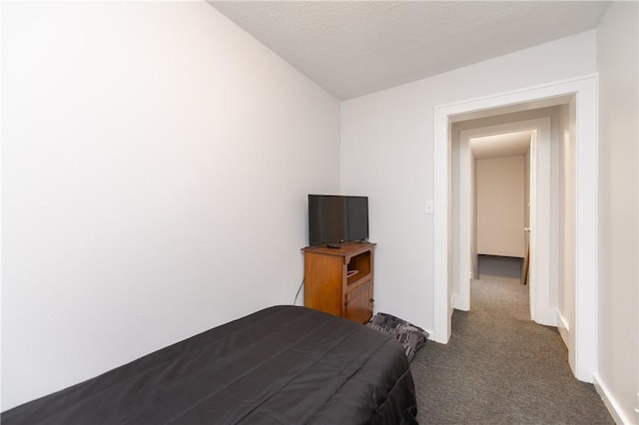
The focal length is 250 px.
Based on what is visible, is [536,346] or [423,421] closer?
[423,421]

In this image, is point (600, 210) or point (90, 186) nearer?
point (90, 186)

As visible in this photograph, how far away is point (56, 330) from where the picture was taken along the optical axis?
1.02 metres

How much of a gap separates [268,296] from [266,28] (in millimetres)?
1994

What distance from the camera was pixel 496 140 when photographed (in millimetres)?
4109

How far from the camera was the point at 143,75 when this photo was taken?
1267 millimetres

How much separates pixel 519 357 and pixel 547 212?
61.1 inches

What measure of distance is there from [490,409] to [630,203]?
1407 mm

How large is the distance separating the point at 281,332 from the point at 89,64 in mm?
1573

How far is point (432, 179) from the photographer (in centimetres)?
234

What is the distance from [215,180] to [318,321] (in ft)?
3.61

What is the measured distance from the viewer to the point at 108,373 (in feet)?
3.38

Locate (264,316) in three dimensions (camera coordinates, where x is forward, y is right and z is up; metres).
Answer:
(1.60, -0.35, -0.67)

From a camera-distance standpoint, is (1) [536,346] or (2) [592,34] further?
(1) [536,346]

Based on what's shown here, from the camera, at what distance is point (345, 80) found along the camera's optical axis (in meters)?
2.44

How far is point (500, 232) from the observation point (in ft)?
18.7

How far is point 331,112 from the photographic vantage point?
2.78 m

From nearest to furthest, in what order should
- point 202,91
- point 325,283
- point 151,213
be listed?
point 151,213, point 202,91, point 325,283

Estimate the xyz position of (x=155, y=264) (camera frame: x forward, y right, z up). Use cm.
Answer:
(132, -87, -28)

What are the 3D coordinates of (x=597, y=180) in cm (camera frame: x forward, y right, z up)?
(170, 190, 22)

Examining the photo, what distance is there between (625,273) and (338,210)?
6.12 ft

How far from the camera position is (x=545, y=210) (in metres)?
2.66

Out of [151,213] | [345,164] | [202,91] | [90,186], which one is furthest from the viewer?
[345,164]
